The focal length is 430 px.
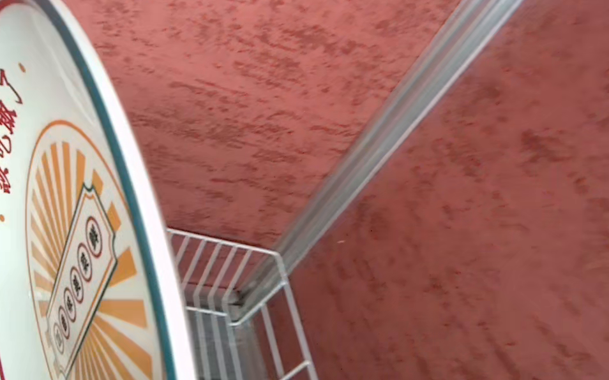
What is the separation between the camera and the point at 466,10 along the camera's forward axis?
53.1 cm

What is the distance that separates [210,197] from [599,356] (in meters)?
0.407

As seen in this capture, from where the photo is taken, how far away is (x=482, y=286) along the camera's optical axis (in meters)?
0.498

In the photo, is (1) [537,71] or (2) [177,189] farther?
(2) [177,189]

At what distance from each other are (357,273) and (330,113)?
20.4cm

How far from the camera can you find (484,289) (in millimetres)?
496

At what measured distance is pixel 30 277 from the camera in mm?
176

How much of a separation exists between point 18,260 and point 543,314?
1.436 ft

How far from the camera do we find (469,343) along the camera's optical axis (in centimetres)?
49.7

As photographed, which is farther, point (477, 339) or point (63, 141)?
point (477, 339)

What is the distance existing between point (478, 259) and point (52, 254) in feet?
1.449

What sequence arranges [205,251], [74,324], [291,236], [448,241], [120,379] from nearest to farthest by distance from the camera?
[120,379] → [74,324] → [448,241] → [205,251] → [291,236]

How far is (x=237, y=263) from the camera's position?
68.5cm

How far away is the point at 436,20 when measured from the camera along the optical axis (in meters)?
0.538

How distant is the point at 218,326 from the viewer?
64.4 cm

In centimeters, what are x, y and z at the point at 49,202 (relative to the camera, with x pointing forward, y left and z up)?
(14.8, 9.8, -0.5)

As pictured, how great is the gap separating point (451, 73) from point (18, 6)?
0.520m

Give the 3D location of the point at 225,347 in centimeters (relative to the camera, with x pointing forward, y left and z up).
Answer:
(63.2, 12.0, -21.6)

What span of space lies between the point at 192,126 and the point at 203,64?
0.079 m

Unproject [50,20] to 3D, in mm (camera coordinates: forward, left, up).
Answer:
(86, 57, 36)

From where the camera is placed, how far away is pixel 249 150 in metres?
0.558

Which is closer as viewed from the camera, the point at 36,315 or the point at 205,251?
the point at 36,315

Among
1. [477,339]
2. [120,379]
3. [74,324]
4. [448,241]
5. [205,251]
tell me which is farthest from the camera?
[205,251]
